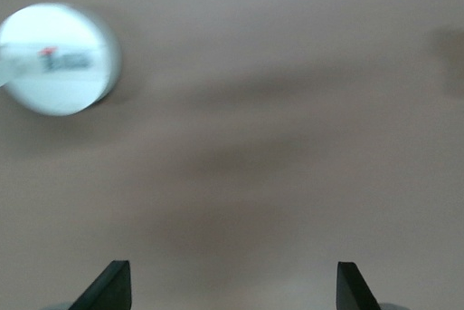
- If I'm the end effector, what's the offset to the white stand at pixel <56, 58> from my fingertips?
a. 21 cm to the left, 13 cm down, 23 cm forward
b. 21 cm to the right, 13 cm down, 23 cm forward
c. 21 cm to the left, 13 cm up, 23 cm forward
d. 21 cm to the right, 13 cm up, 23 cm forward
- c.
